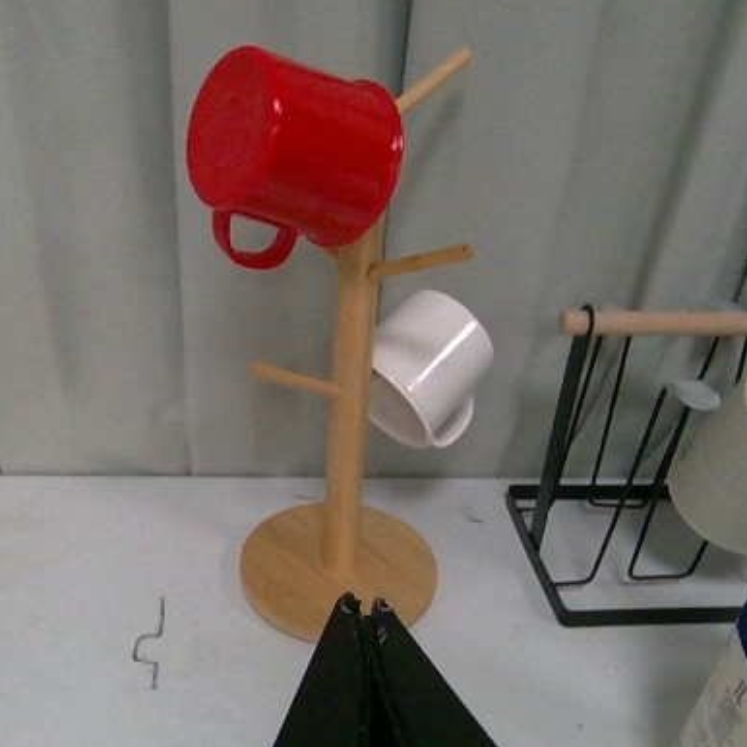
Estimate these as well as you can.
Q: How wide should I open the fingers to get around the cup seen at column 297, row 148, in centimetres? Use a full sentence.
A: The width across the cup seen at column 297, row 148 works out to 9.0 centimetres.
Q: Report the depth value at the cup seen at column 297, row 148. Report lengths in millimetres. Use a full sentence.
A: The range from the camera to the cup seen at column 297, row 148 is 301 millimetres.
